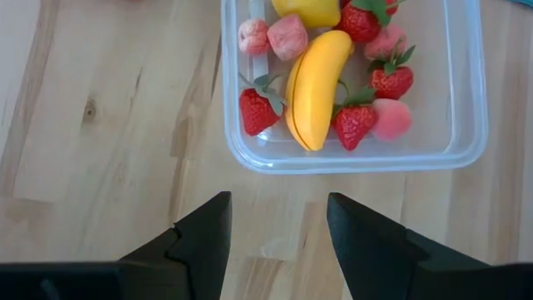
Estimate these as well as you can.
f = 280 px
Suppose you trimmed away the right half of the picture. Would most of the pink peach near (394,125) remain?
no
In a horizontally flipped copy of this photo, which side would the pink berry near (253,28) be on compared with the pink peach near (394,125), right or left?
right
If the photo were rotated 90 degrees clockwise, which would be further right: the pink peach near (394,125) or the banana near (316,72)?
the banana
